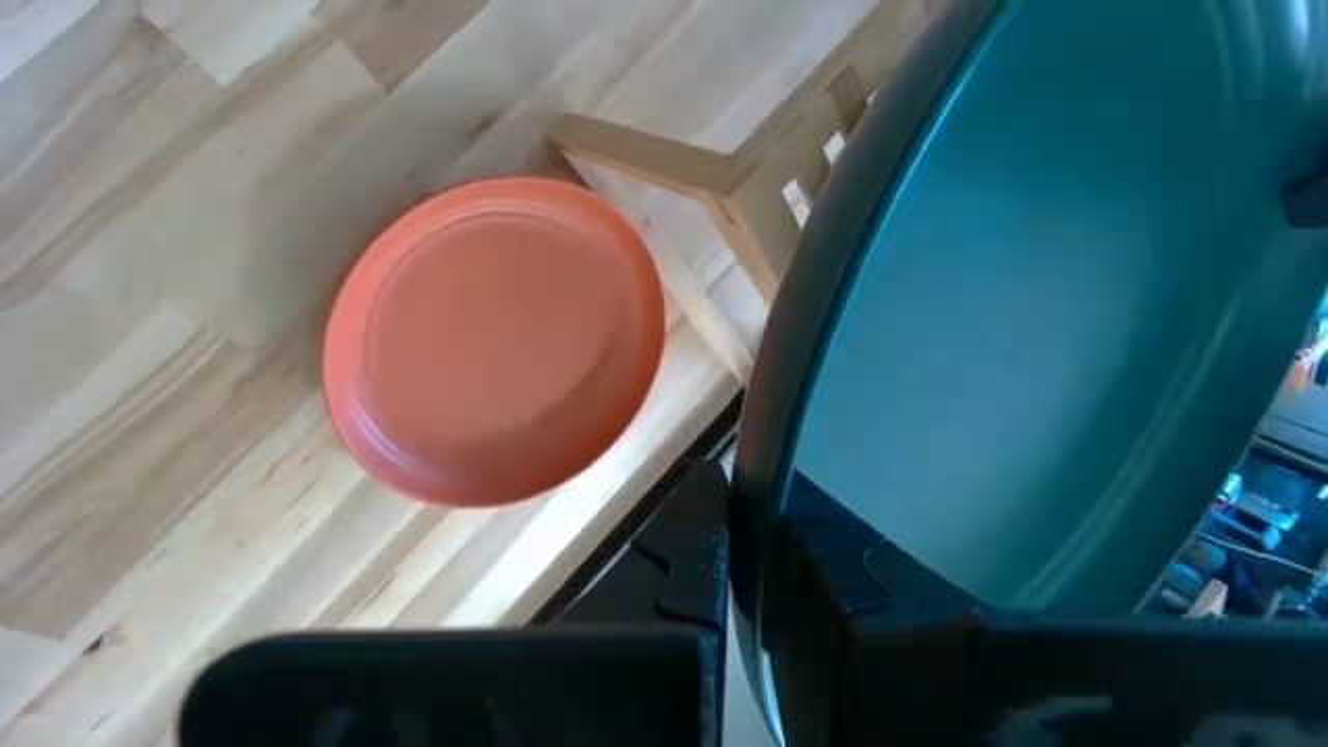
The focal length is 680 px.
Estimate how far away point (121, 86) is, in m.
0.264
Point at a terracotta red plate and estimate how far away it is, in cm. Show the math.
Location: (494, 343)
Opposite edges: (326, 342), (662, 342)
Size in the image = 662 - 326 = 336 px
True size ≈ 19.4 cm
Distance = focal length · true size / size in the image = 680 · 19.4 / 336 = 39.3 cm
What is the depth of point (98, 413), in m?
0.303
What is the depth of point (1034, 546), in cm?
18.2
